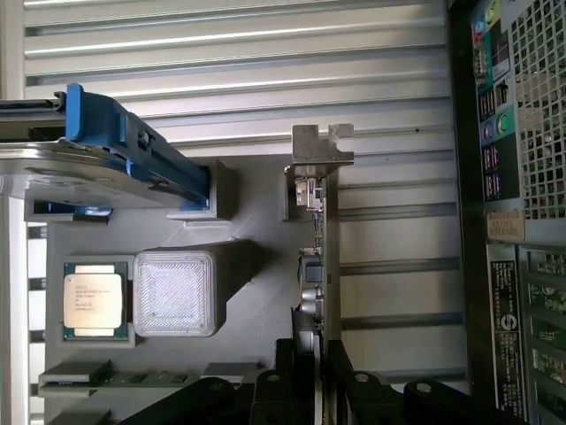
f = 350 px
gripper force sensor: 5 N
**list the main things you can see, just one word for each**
tray, processor, drive, card, computer, gripper

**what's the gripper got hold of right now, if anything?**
a circuit card with a metal bracket

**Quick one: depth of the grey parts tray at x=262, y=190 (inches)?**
9.9 inches

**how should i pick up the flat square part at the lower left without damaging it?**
hold it by its edges and don't touch the contacts underneath.

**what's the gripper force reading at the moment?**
the gripper force sensor reads 5 N.

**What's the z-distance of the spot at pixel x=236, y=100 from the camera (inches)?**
10.2 inches

